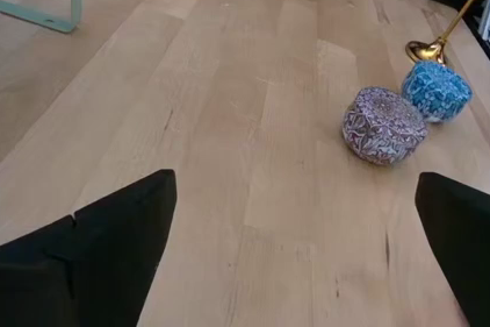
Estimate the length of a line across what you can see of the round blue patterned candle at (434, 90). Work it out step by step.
True size ≈ 6.2 cm
Endpoints: (413, 69), (458, 113)
Apparent size = √((458 - 413)² + (113 - 69)²) = 63 px
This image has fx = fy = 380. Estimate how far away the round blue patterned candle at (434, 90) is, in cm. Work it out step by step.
Distance from the camera = focal length × true size / apparent size = 380 × 6.2 / 63 = 37.4 cm
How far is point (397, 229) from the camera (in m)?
0.27
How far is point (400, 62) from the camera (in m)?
0.47
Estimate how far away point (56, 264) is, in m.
0.06
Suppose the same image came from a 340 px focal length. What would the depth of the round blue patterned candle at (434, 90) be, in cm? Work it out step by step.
Distance from the camera = focal length × true size / apparent size = 340 × 6.2 / 63 = 33.5 cm
